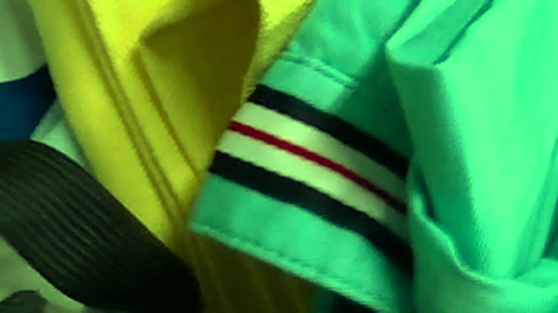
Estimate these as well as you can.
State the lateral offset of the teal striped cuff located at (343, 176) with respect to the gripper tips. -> 2.9 cm right
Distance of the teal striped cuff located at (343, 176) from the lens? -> approximately 11.7 cm
